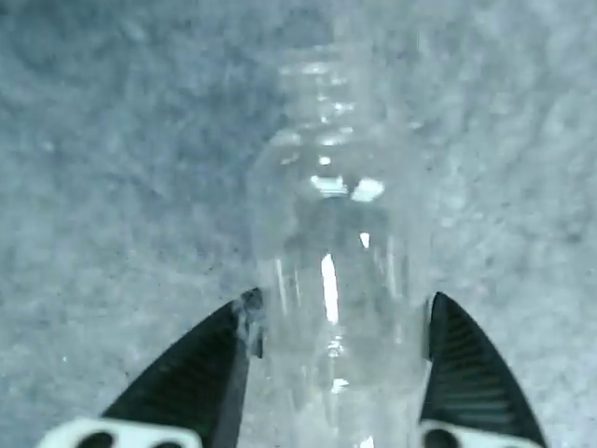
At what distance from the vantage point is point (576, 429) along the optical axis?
14.8 centimetres

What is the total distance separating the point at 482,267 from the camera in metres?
0.125

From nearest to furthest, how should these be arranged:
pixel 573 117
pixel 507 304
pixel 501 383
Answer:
1. pixel 501 383
2. pixel 573 117
3. pixel 507 304

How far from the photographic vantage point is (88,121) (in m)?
0.112

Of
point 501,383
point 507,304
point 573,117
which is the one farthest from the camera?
point 507,304

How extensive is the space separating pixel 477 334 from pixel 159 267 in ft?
0.297

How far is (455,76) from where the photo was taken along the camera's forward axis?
105 millimetres

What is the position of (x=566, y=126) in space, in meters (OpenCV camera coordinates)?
(0.066, -0.025, 0.109)

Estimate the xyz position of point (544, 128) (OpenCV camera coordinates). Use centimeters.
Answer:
(6.1, -2.5, 10.9)

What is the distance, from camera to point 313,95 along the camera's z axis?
0.108 meters

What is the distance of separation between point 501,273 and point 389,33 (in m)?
0.075

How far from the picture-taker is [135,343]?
0.139 metres

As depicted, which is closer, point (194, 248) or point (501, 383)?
point (501, 383)

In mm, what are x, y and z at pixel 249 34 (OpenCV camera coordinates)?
(-15, -46, 103)

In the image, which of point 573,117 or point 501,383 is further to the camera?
point 573,117

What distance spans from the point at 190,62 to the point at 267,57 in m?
0.019

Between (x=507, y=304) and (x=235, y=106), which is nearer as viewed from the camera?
(x=235, y=106)

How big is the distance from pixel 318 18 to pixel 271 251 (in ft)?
0.199

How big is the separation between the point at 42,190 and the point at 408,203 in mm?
102

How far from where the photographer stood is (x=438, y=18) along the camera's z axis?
0.101 meters

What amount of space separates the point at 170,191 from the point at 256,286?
0.037m

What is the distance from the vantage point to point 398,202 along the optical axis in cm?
11.1

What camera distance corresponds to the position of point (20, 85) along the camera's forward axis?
109 mm
